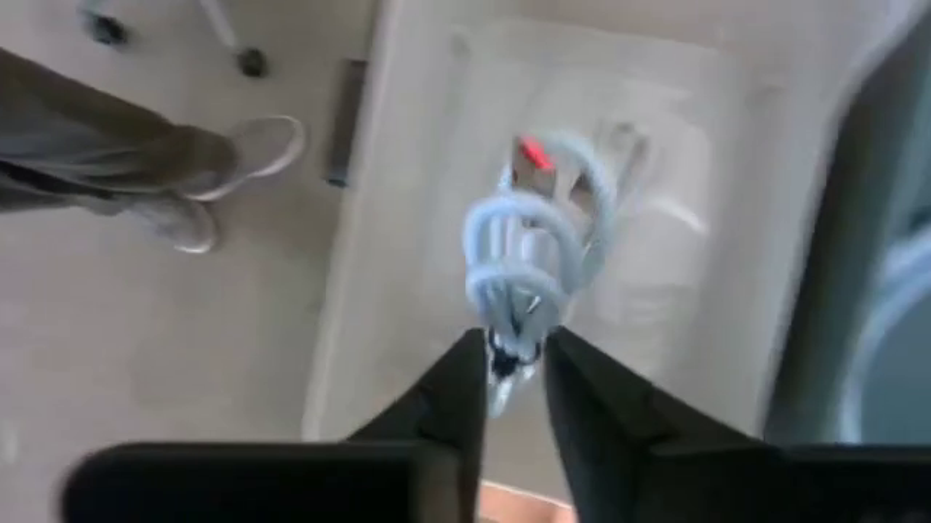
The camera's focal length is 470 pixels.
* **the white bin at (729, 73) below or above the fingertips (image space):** Above
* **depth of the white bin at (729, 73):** 7.6 in
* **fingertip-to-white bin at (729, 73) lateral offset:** Right: 3.8 in
